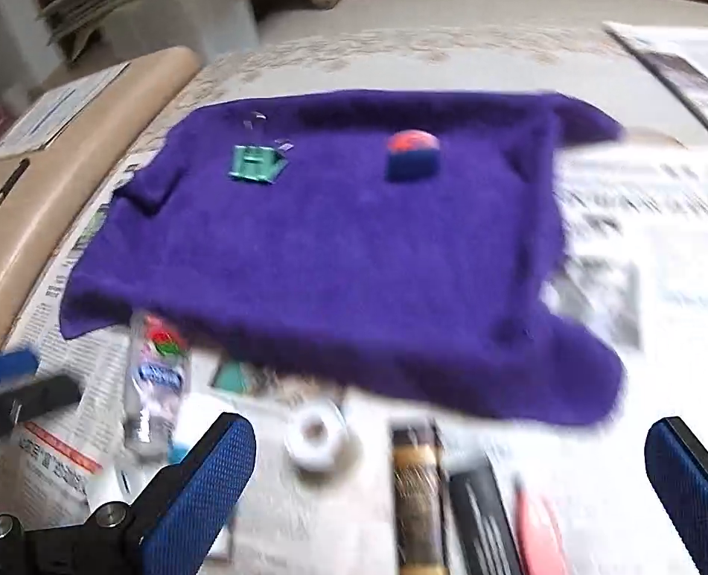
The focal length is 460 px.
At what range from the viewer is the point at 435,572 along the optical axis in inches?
6.38

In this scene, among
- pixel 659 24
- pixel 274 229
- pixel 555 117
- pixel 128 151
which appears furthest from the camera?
pixel 659 24

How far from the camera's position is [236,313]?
0.771 ft

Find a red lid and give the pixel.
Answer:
[412, 155]

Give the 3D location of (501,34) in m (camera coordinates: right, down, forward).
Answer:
(0.151, -0.283, 0.435)

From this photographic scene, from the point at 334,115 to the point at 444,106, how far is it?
93 mm

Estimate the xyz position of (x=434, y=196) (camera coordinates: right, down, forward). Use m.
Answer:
(0.051, -0.060, 0.292)

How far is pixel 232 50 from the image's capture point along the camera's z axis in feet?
5.122

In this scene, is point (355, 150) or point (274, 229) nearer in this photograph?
point (274, 229)

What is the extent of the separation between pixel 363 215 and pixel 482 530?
204 mm

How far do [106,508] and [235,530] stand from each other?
153 millimetres

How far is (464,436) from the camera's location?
7.97 inches

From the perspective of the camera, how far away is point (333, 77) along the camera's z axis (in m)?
0.448

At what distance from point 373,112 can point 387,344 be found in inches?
8.38

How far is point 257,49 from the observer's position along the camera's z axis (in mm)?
569

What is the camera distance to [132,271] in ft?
1.086

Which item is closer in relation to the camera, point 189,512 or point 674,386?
point 189,512

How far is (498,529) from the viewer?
0.164 metres
